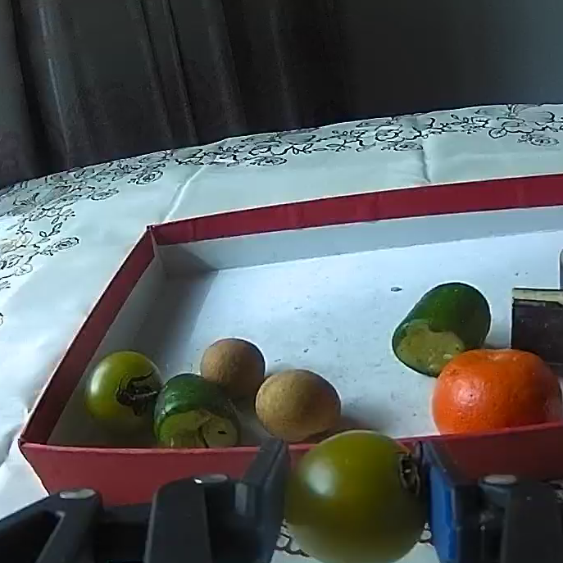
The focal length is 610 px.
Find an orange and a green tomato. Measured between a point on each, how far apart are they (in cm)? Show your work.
Orange: at (481, 390), depth ≈ 18.4 cm
Green tomato: at (354, 511), depth ≈ 12.2 cm
Offset in the image plane ≈ 4.2 cm
Depth offset = 18.4 - 12.2 = 6.2 cm
Straight-line distance = sqrt(offset in the image plane^2 + depth offset^2) = sqrt(4.2^2 + 6.2^2) = 7.5 cm
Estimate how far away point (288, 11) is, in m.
1.11
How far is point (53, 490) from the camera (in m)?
0.20
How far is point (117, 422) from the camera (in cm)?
21.8
